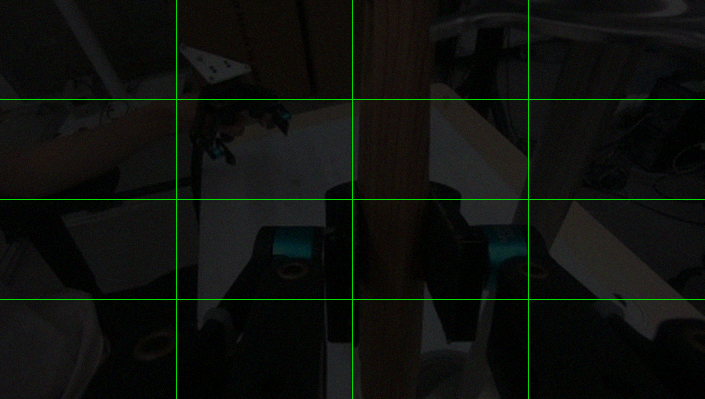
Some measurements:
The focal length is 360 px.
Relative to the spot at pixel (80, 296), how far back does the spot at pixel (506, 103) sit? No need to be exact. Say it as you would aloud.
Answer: one hundred forty-one centimetres
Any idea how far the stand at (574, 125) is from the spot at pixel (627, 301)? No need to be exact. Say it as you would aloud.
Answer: forty-four centimetres
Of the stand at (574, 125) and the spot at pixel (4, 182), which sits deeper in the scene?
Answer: the spot at pixel (4, 182)
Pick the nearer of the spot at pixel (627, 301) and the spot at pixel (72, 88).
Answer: the spot at pixel (627, 301)
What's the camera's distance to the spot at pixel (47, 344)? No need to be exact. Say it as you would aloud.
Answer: forty-seven centimetres
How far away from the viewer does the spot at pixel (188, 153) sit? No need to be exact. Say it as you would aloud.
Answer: one hundred eighty-five centimetres
